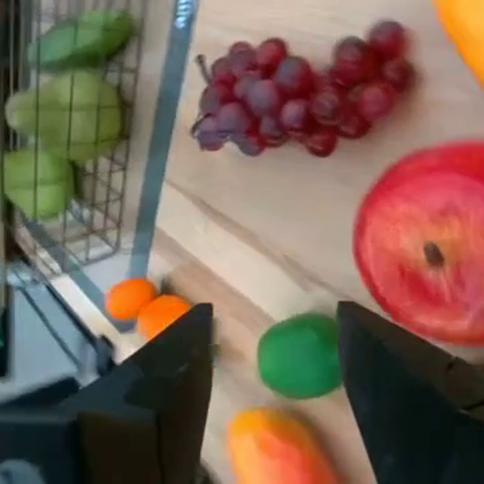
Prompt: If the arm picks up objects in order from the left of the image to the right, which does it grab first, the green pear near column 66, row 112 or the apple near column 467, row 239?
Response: the green pear

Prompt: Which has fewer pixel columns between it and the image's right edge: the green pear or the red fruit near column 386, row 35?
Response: the red fruit

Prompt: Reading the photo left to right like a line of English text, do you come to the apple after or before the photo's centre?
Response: after

